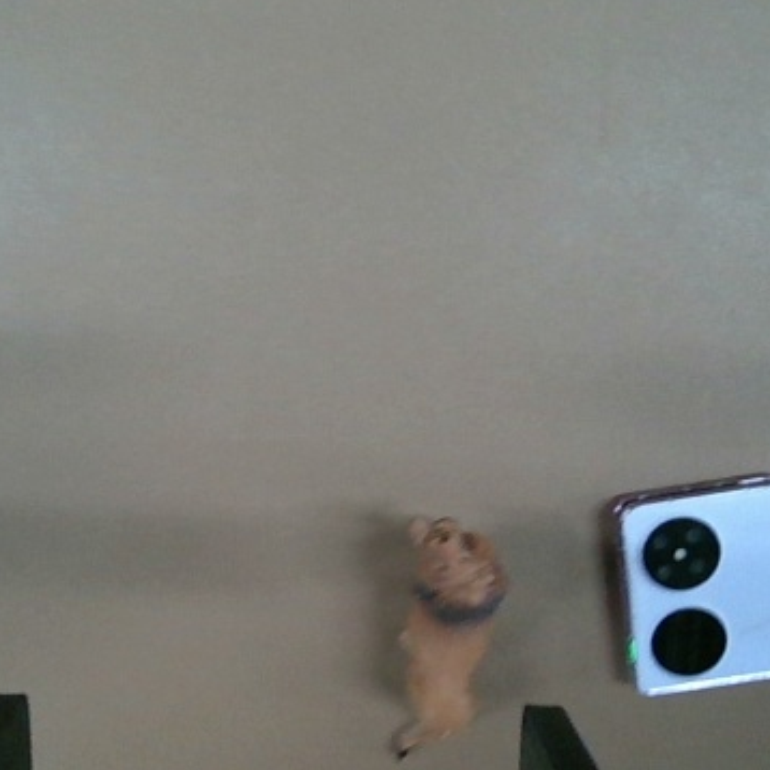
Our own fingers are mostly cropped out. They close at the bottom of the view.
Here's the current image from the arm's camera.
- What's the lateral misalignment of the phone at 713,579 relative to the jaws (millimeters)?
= right: 172
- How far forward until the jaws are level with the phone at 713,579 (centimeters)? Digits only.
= 18.5
